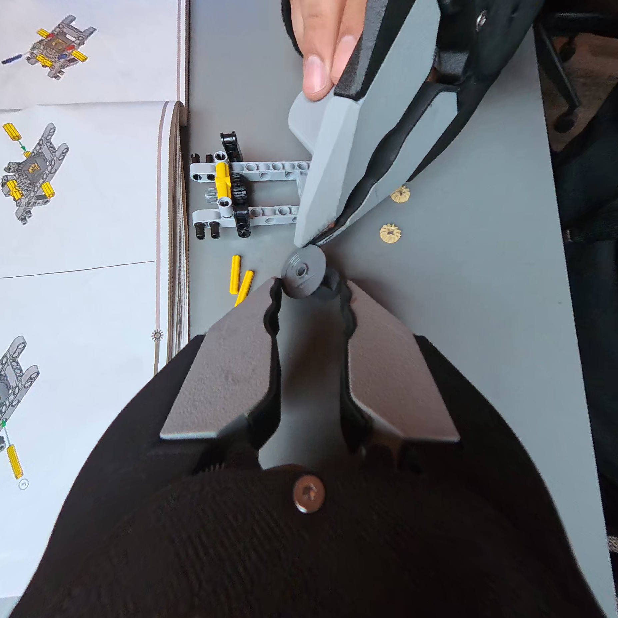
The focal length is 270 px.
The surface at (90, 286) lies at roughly 151 millimetres from the camera.
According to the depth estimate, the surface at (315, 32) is 115 millimetres from the camera.
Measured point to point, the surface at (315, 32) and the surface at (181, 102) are 119 millimetres apart.
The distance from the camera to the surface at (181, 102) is 187 millimetres.
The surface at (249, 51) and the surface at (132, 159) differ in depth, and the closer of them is the surface at (132, 159).
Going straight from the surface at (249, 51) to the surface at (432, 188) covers 176 millimetres.
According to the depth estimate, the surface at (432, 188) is 177 millimetres from the camera.
